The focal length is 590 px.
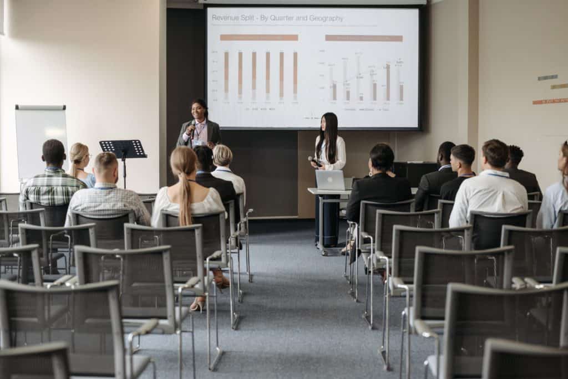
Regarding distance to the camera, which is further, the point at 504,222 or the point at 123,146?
the point at 123,146

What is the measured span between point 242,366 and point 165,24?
6108 mm

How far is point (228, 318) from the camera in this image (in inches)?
171

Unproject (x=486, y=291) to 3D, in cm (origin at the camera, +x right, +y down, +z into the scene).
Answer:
(61, 31, 176)

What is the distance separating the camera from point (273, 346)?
3.73 meters

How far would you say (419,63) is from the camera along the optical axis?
8.59 metres

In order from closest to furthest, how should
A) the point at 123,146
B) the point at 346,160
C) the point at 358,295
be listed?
the point at 358,295 → the point at 123,146 → the point at 346,160

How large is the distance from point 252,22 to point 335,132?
248cm

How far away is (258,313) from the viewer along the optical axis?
4496mm

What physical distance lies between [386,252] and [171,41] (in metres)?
6.54

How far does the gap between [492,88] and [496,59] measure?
1.22 feet

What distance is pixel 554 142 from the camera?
6.45 m

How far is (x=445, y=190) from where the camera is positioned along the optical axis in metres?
4.48

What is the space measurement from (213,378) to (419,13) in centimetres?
688

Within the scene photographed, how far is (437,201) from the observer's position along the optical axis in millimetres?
4832

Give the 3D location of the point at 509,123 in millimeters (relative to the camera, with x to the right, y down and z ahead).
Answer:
(2752, -809, 7160)

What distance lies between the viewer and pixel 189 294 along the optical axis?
12.7 feet

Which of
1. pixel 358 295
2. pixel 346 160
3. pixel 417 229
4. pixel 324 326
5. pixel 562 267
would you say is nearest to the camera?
pixel 562 267

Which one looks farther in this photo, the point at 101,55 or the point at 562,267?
the point at 101,55

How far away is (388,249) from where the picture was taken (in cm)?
377

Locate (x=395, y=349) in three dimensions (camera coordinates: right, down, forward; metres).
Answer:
(0.70, 1.00, 3.67)

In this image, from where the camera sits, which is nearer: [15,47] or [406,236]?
[406,236]

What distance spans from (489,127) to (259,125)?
3.18m
